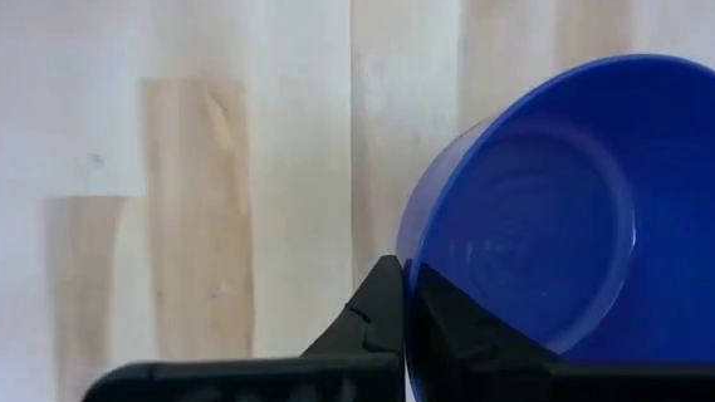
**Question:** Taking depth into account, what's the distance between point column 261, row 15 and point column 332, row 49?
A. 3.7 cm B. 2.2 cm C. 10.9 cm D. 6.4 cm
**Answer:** A

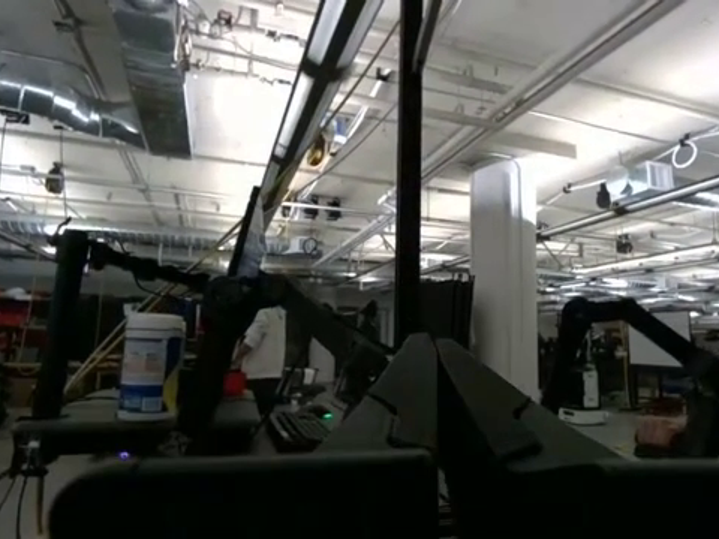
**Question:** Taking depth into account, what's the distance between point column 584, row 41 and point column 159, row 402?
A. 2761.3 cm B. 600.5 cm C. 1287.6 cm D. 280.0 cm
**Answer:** D

